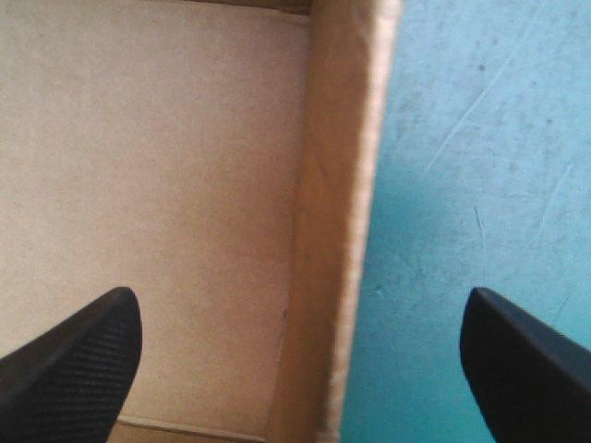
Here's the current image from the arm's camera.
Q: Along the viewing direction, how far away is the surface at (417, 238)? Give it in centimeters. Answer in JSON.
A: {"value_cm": 18.0}
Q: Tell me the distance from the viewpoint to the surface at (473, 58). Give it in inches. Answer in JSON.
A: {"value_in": 6.5}
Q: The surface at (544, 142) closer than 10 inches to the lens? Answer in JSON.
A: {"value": true}
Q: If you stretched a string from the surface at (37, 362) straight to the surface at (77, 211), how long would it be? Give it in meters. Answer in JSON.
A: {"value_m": 0.113}
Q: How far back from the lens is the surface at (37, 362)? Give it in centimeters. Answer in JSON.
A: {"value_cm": 8.2}
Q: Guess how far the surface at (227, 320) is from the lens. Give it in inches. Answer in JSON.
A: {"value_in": 7.5}
